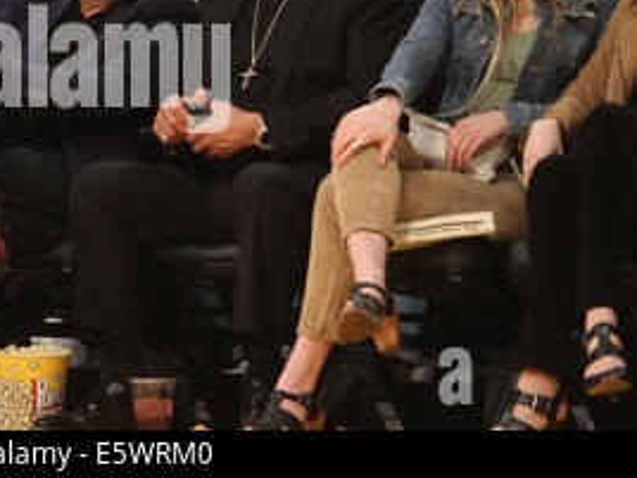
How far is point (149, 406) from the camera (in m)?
8.117
